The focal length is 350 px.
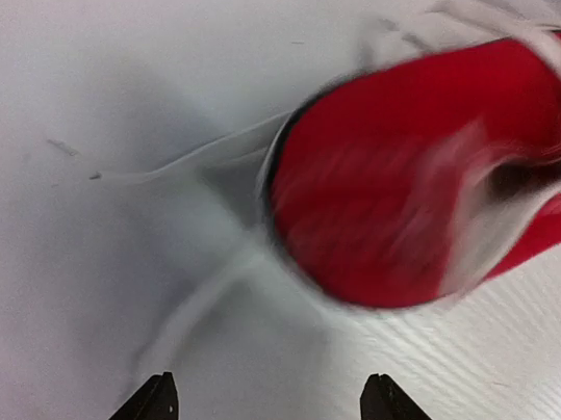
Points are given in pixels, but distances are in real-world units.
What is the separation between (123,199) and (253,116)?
62mm

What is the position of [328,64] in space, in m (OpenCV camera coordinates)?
(0.020, -0.060, 0.137)

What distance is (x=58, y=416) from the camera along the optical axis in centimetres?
12.3

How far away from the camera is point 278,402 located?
12.3 centimetres

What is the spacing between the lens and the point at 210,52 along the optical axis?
0.456 ft

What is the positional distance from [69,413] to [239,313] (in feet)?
0.321

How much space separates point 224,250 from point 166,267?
0.079ft

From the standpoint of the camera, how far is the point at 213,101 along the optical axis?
0.136 meters

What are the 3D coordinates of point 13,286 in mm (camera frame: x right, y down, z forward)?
(-124, 36, 130)

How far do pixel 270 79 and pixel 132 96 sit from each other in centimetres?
5.9

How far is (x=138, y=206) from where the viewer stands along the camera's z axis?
133 millimetres

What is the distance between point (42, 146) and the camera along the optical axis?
13.7 cm

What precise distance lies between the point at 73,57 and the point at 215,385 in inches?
6.37

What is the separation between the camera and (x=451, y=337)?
0.125 m

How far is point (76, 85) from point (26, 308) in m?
0.106

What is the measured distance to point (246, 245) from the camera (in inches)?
5.13

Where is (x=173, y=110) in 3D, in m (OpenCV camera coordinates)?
(-0.044, -0.041, 0.136)

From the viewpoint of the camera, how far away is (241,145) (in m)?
0.134
